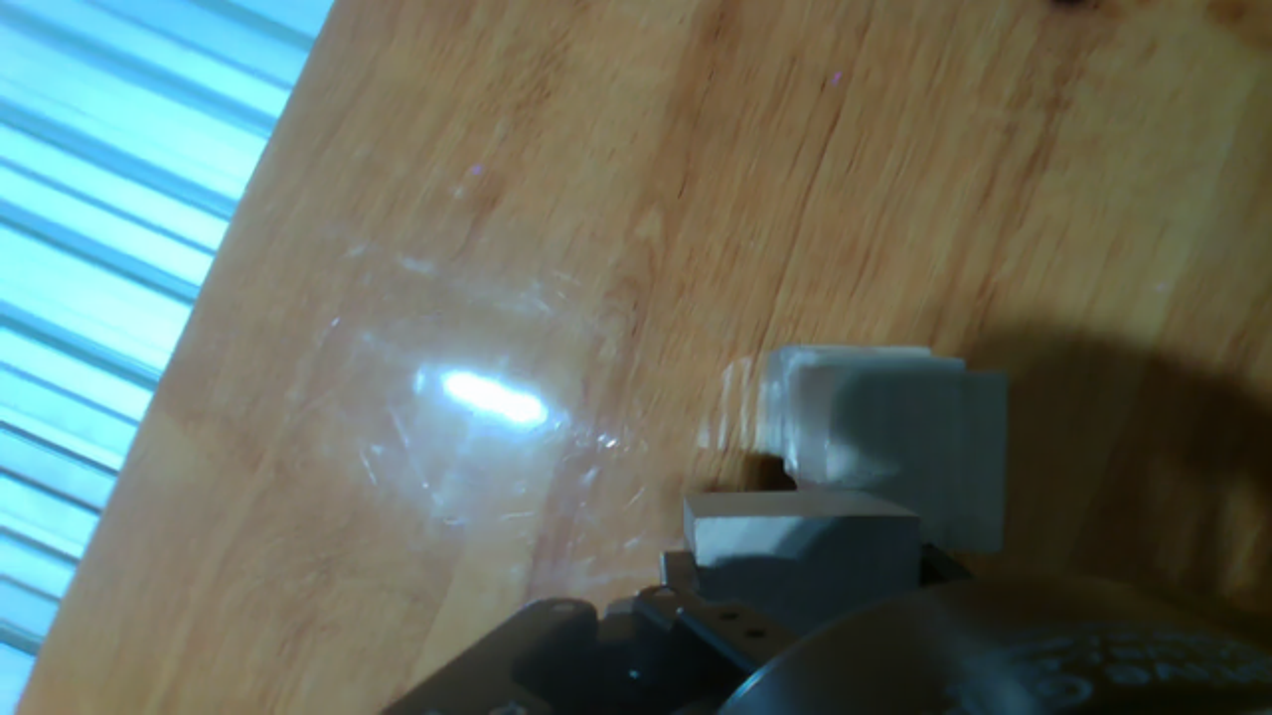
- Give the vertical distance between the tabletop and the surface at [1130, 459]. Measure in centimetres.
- 0.0 cm
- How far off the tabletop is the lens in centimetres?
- 44.1 cm
